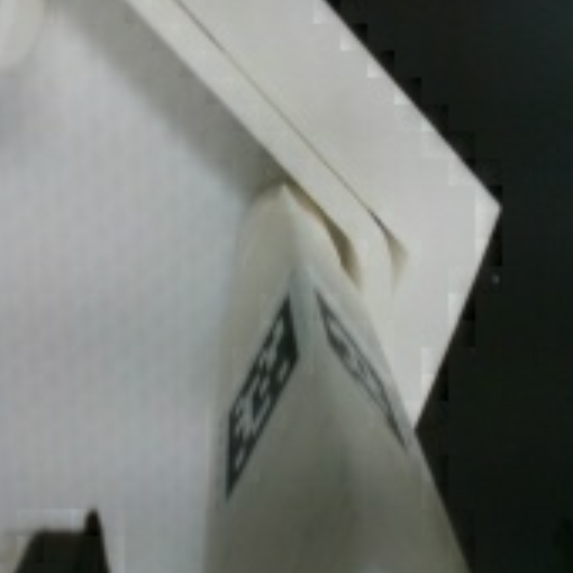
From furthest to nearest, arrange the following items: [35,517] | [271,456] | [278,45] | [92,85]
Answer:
[35,517], [92,85], [278,45], [271,456]

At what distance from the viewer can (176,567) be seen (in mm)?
197

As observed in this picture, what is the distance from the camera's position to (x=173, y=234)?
0.582 ft

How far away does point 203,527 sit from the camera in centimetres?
19.6

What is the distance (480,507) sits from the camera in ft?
0.680

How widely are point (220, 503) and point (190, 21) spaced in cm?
7.8

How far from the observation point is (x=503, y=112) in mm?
182

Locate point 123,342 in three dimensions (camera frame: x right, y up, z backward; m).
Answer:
(-0.056, -0.011, -0.182)

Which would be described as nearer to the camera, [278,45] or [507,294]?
[278,45]

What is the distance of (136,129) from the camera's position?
17.1 cm

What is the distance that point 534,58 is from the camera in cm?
18.0

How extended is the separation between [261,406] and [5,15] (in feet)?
0.314

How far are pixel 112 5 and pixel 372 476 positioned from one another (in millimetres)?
130

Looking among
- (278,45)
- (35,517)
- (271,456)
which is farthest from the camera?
(35,517)

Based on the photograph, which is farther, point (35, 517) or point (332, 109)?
point (35, 517)

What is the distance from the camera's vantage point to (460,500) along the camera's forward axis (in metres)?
0.206

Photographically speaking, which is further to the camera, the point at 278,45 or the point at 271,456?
the point at 278,45

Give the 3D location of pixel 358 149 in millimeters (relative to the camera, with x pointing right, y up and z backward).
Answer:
(21, 22, -153)

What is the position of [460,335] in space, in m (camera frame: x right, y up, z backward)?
(0.064, -0.010, -0.194)

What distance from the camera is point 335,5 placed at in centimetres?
17.1

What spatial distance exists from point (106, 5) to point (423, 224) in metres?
0.103

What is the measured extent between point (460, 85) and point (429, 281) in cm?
4.4

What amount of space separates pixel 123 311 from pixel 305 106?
2.97 inches
